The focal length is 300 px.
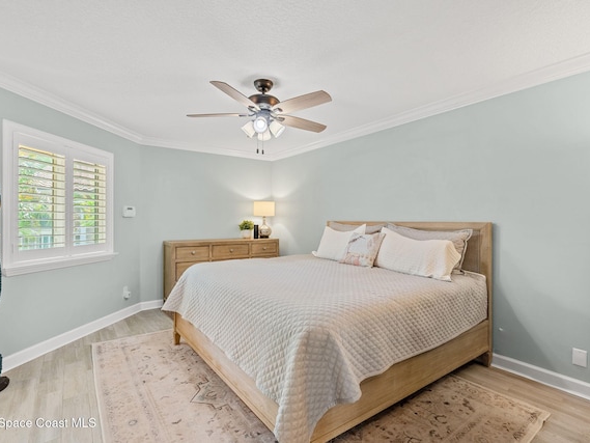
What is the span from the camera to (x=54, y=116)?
9.14 feet

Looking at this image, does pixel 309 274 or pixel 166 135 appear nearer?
pixel 309 274

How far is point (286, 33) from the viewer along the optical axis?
1.80 meters

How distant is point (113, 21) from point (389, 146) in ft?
9.08

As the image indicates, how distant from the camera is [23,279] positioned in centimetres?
251

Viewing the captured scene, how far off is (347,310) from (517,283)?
1.78 meters

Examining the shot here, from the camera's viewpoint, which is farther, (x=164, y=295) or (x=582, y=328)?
(x=164, y=295)

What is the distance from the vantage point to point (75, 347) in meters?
2.84

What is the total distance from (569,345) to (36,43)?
420 cm

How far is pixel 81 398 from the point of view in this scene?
2.03 metres

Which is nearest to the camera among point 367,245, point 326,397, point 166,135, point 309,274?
point 326,397

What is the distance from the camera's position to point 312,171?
4.54m

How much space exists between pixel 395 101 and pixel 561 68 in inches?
46.3

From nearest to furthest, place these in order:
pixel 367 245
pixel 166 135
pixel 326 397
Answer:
pixel 326 397 < pixel 367 245 < pixel 166 135

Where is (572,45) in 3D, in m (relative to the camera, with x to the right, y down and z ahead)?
(1.79, -1.14, 1.99)

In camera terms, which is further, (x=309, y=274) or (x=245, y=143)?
(x=245, y=143)

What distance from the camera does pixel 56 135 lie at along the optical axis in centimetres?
281

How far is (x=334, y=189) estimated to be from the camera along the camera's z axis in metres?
4.18

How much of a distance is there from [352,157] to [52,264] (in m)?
3.44

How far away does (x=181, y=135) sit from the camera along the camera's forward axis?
157 inches

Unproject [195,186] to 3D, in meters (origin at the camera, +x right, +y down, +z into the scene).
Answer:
(-1.53, -0.54, 4.57)

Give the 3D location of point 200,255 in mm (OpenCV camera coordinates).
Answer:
(-1341, 483, 4219)

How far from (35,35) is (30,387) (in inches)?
94.5
